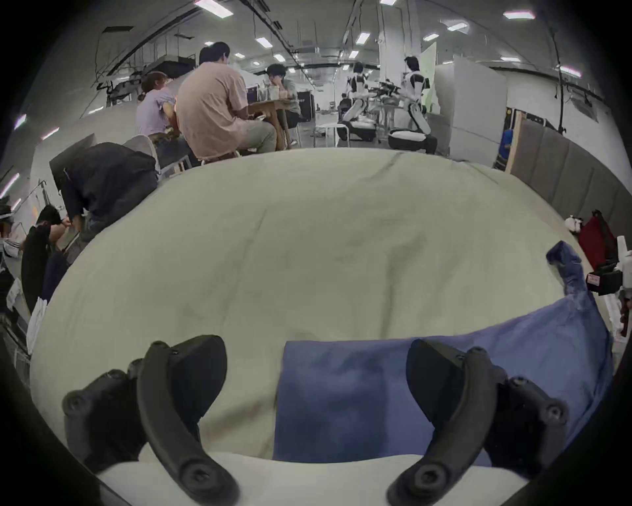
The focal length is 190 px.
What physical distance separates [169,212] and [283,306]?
413mm

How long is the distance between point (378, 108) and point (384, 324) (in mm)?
3825

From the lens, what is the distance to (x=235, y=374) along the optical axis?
4.77 inches

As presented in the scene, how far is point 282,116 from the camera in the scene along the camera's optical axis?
1677 millimetres

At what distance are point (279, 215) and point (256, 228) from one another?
0.147 feet

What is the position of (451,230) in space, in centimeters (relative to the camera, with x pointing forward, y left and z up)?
(24.4, -21.2, 3.6)

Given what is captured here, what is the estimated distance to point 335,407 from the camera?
0.332ft

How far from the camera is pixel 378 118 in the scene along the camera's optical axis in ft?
9.18

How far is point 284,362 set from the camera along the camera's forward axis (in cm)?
12.8

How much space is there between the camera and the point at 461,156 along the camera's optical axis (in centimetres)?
206.3

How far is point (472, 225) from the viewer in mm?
254

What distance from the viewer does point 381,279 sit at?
0.617 feet

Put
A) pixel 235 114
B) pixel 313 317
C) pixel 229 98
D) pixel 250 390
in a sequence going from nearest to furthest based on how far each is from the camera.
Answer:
pixel 250 390
pixel 313 317
pixel 229 98
pixel 235 114

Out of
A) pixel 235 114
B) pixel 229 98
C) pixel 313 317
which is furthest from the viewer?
pixel 235 114

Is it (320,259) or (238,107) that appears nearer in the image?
(320,259)

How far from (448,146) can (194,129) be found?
10.255ft

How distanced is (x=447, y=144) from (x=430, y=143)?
0.46 m

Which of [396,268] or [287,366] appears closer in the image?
[287,366]

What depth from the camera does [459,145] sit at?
1964 millimetres

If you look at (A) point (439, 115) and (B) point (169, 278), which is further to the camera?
(A) point (439, 115)

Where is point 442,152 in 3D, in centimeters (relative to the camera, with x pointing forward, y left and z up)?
(227.8, -202.1, 161.9)

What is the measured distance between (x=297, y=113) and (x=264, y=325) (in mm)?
2554

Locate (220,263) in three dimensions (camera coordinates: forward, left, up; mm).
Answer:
(218, 121, -13)
